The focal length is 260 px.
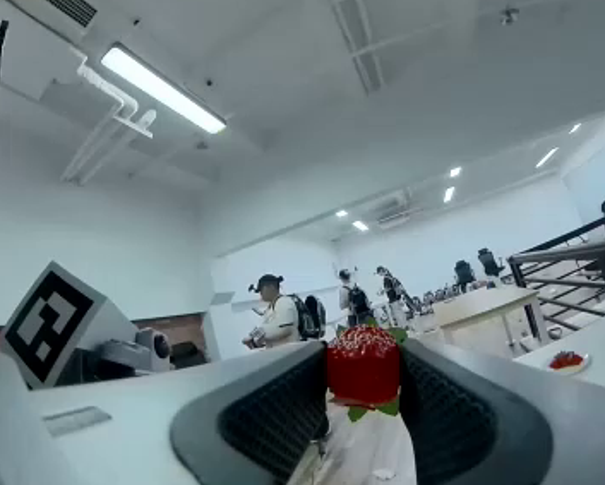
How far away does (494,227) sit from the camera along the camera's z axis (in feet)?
16.209

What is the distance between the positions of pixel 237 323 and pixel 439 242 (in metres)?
4.626

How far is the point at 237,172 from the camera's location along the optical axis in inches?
143.63

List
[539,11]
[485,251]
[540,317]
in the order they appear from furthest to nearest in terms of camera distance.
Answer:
[485,251] > [539,11] > [540,317]

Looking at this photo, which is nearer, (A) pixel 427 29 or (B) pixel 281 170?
(A) pixel 427 29

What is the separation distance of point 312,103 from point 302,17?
1.174 metres

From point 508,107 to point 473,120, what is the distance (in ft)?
1.548

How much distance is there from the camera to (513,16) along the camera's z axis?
3.958 ft

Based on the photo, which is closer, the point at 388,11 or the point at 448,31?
the point at 388,11

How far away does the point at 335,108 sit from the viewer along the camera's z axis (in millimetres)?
3022

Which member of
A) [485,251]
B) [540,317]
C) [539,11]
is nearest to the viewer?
[540,317]

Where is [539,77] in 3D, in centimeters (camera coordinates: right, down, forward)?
(272.3, -197.0, 186.4)

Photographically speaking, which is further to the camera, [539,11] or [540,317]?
[539,11]

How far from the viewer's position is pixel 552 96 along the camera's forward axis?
5.941 feet

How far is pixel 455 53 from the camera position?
7.583ft

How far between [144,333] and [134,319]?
3.201 m

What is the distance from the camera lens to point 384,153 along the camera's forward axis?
9.042 ft

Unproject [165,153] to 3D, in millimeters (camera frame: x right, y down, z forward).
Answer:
(-1579, -958, 2772)

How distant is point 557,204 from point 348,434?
666.1cm

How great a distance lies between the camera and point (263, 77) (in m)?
2.446

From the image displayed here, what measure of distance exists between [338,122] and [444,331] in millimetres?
2631

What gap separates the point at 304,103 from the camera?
2.949 meters

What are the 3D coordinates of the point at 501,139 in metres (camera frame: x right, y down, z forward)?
(2.179, -1.145, 2.175)
